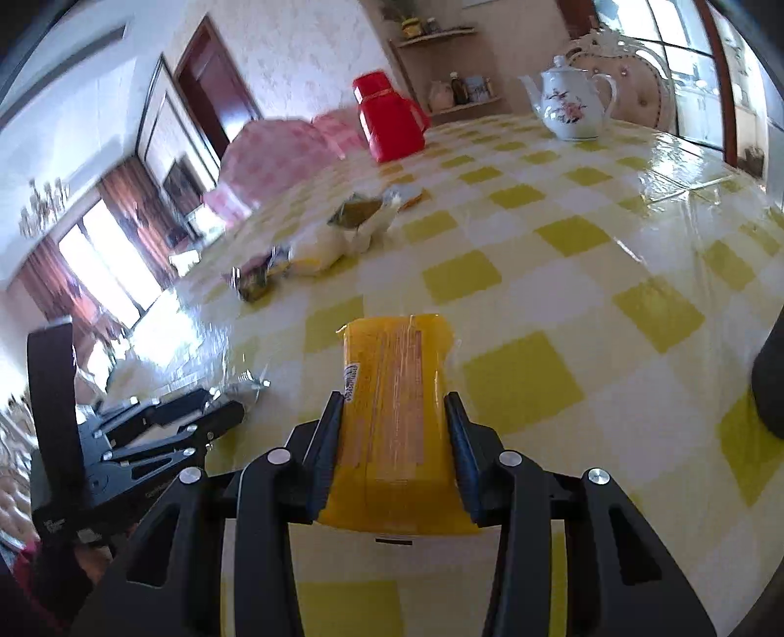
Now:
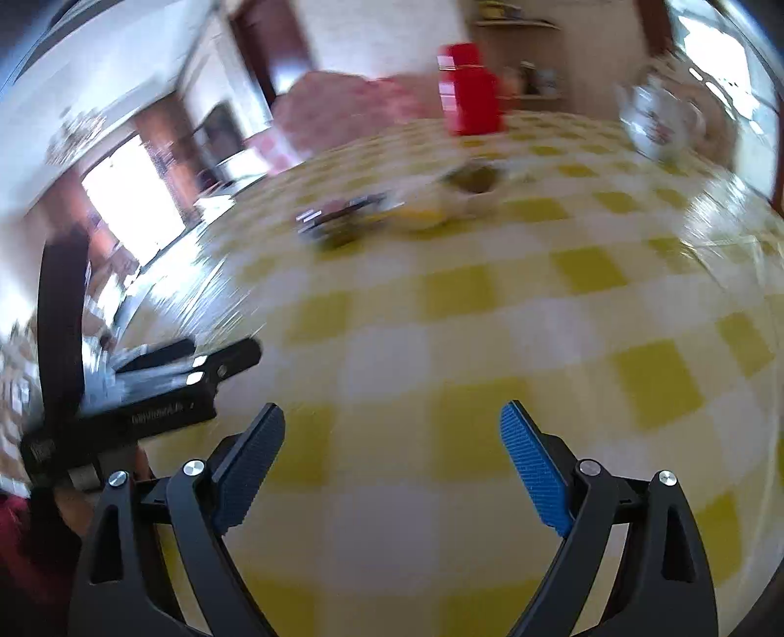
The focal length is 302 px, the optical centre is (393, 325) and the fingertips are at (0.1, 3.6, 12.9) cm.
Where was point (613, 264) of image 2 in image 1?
[489, 265]
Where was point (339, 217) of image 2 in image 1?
[252, 274]
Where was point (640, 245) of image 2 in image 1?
[528, 237]
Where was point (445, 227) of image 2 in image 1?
[339, 265]
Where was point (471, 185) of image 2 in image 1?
[347, 223]
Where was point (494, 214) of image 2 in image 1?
[383, 242]
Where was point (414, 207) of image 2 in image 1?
[303, 256]
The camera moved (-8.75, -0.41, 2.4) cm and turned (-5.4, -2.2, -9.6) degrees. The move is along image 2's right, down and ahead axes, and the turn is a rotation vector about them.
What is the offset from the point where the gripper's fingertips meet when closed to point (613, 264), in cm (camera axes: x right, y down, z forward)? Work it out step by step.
In image 1: (489, 265)
Lens distortion: too large to triangulate
Depth ≈ 19.8 cm
Right of the camera ≈ 18.3 cm
Down from the camera ≈ -5.1 cm
From the fingertips = (right, down, depth) - fingertips = (18.3, -5.1, 19.8) - (0.1, 3.6, 12.9) = (18.2, -8.7, 6.9) cm
Between the fingers? no
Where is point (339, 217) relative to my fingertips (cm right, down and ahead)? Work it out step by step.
In image 1: (252, 274)
Lens distortion: too large to triangulate
Depth ≈ 33.2 cm
Right of the camera ≈ -6.3 cm
Down from the camera ≈ -12.6 cm
From the fingertips = (right, down, depth) - fingertips = (-6.3, -12.6, 33.2) - (0.1, 3.6, 12.9) = (-6.4, -16.2, 20.3) cm
Between the fingers? no
